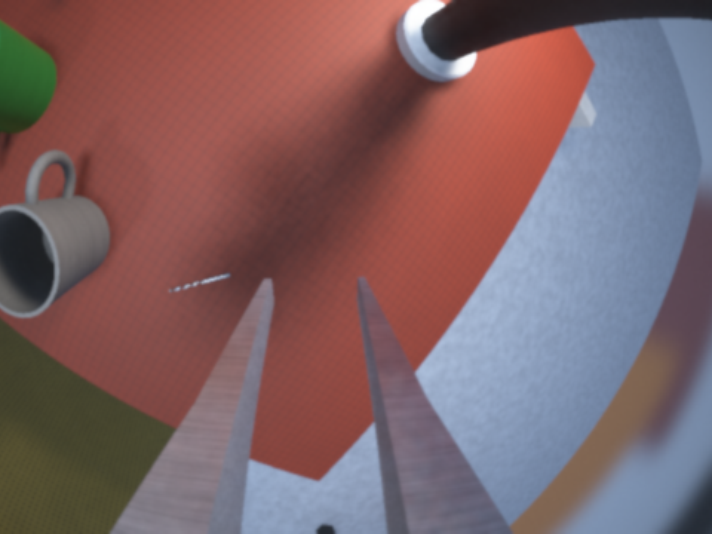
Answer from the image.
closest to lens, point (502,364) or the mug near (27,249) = the mug near (27,249)
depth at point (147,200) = 25 centimeters
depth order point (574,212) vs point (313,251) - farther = point (574,212)
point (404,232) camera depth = 34 centimeters
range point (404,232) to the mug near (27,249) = 35 centimeters
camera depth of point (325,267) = 32 centimeters
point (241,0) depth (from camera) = 23 centimeters
